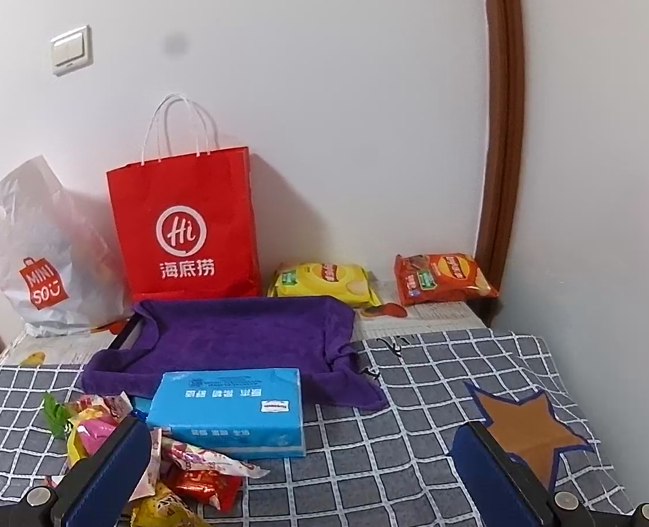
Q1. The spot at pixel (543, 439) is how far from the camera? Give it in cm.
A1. 31.0

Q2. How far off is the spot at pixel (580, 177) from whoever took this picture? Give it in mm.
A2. 438

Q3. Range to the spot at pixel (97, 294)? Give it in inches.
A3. 20.7

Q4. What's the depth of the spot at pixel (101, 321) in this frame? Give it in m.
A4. 0.545

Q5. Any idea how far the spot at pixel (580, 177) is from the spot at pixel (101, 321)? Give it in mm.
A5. 833

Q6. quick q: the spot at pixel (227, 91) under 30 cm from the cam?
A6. no

